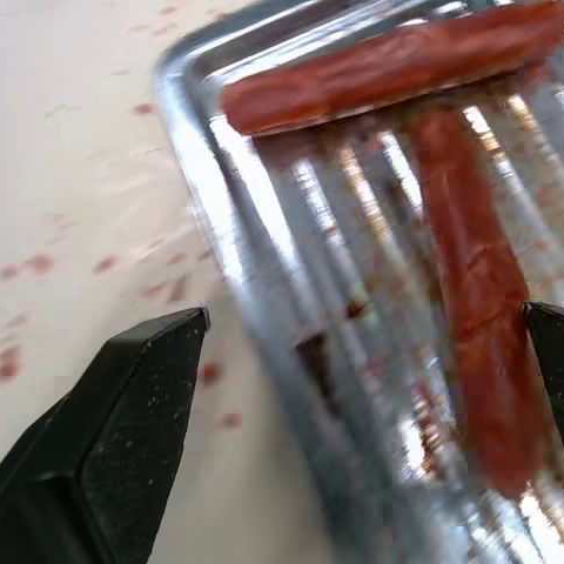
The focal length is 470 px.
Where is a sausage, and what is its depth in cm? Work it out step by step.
Pixel: (410, 61)
Opposite edges: (389, 33), (407, 98)
Apparent size = √((407 - 389)² + (98 - 33)²) = 67 px
Actual size ≈ 1.7 cm
Distance = focal length × actual size / apparent size = 470 × 1.7 / 67 = 11.9 cm
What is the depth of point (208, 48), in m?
0.131
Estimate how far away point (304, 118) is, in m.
0.120
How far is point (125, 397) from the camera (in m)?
0.065
